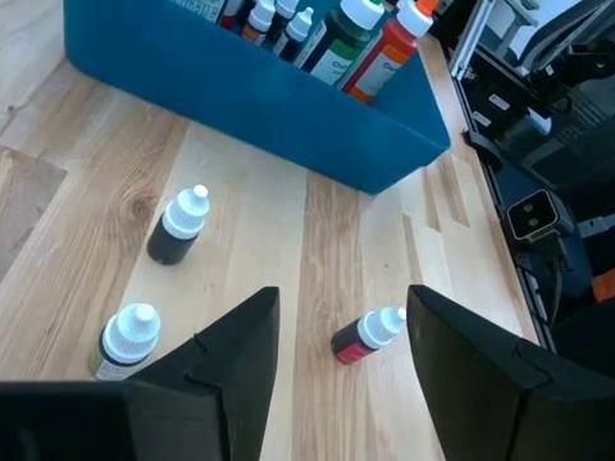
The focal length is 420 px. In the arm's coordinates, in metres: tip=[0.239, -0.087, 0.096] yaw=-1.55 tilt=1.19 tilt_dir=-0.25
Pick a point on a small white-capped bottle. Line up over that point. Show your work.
Small white-capped bottle: pixel (182, 222)
Where the gripper would land: (197, 423)
Gap right in the picture ≈ -0.035 m
Gap up in the picture ≈ 0.069 m
Picture right, in the arm's axes = (cos(yaw), sin(yaw)) = (cos(-1.55), sin(-1.55)) = (0.021, -1.000)
Picture up, in the arm's axes = (-sin(yaw), cos(yaw)) = (1.000, 0.021)
Move = gap right * picture right + gap up * picture up = -0.035 * (0.021, -1.000) + 0.069 * (1.000, 0.021) = (0.068, 0.036) m
New position = tip + move = (0.239, -0.087) + (0.068, 0.036) = (0.307, -0.051) m
Distance to move = sqrt(0.068^2 + 0.036^2) = 0.077 m
Lined up before moving (within 0.02 m)? 0.077 >= 0.02, so no
